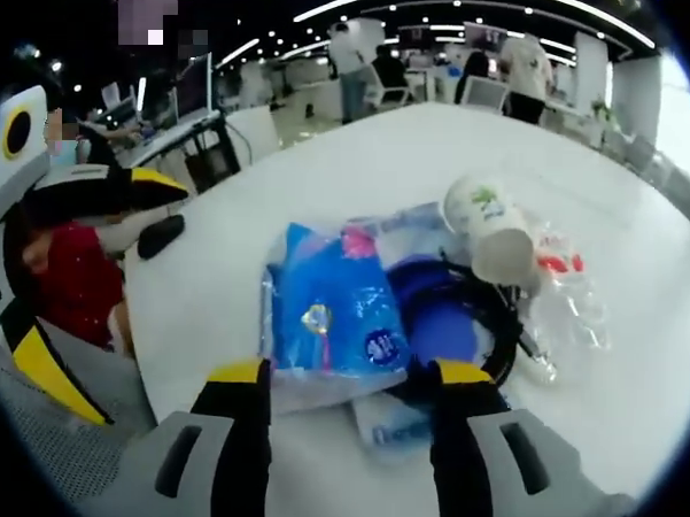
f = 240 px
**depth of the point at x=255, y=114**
It's about 1.581 m away.

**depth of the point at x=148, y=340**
It's about 0.184 m away.

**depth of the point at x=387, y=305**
It's about 0.146 m away.

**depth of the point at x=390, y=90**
It's about 2.200 m away.

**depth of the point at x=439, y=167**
It's about 0.356 m away.

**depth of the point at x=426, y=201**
It's about 0.287 m away.

